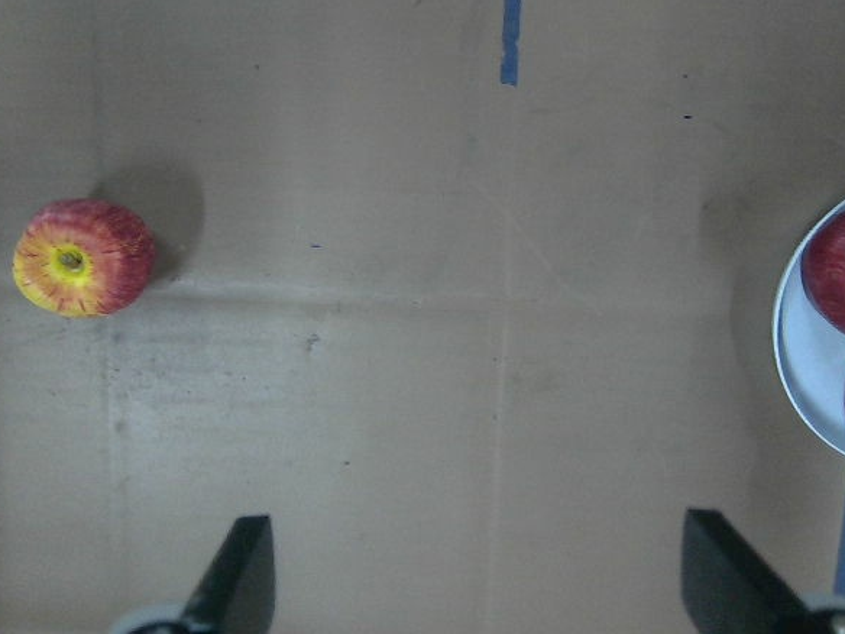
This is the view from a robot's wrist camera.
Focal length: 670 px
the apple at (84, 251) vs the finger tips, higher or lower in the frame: Higher.
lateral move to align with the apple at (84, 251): 0.197m left.
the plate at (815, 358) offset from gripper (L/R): 0.232m right.
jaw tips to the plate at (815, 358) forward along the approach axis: 0.257m.
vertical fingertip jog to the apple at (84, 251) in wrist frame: 0.059m up.
